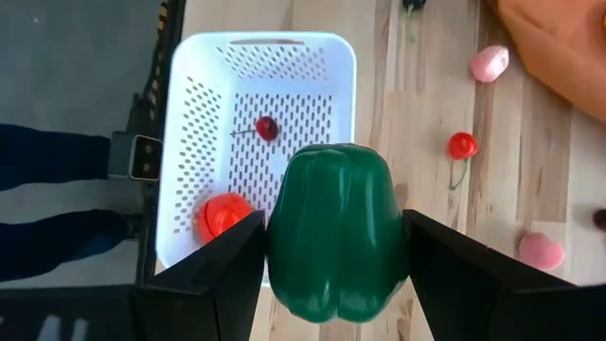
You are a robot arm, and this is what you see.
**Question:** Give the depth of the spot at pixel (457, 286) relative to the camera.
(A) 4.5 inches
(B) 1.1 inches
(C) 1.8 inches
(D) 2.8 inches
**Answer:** (D) 2.8 inches

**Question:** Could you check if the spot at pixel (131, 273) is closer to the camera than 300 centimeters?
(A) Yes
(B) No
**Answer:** (A) Yes

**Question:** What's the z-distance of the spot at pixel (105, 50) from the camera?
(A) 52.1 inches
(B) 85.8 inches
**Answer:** (A) 52.1 inches

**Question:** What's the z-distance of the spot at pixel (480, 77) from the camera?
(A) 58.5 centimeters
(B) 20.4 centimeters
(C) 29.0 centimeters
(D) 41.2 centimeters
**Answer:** (C) 29.0 centimeters

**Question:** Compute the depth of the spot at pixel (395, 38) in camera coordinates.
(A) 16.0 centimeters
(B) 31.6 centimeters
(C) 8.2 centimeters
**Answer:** (B) 31.6 centimeters

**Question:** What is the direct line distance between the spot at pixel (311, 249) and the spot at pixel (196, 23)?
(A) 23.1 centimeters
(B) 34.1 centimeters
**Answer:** (B) 34.1 centimeters

